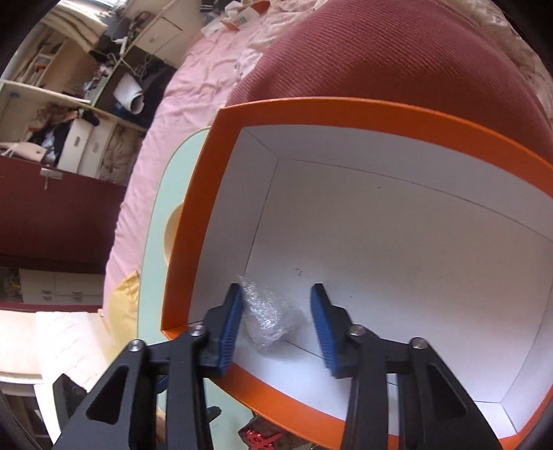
what is distance of point x=303, y=316 to the camera
Report lengths in metres.
approx. 0.132 m
Roughly how far is point x=252, y=106 from point x=128, y=329 in the actual scene (metres)?
approx. 0.672 m
Depth reading at point x=350, y=163 (metres)?
approx. 0.118 m
